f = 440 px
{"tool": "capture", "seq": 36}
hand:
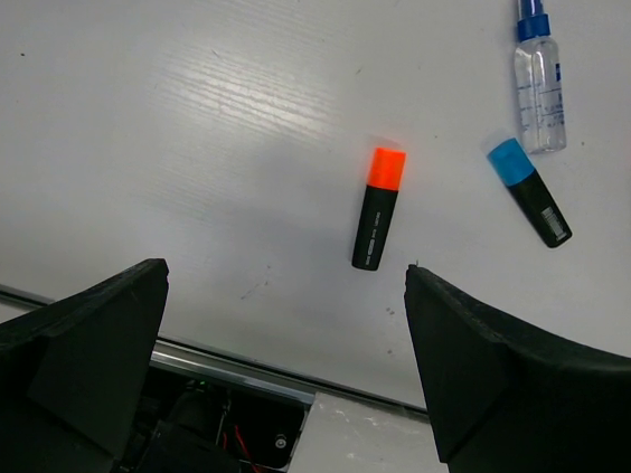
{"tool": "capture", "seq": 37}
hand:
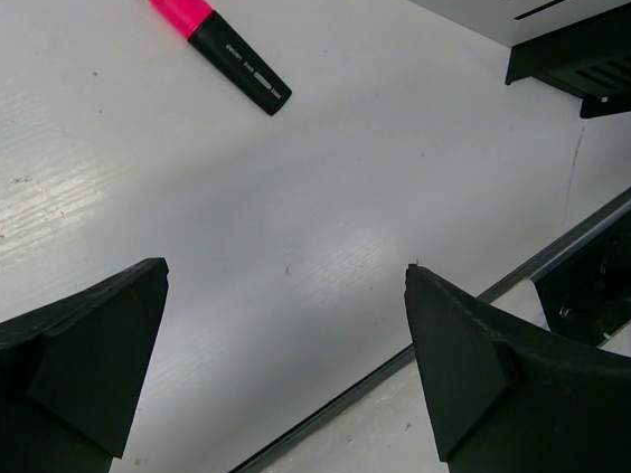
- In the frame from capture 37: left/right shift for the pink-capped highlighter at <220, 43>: left by 1.8 inches
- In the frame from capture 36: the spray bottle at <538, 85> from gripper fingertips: 11.9 inches
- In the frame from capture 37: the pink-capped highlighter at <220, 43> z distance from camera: 11.0 inches
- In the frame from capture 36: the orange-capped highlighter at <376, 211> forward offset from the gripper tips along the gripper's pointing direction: 6.4 inches
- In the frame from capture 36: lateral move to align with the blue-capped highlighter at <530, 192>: right by 7.9 inches
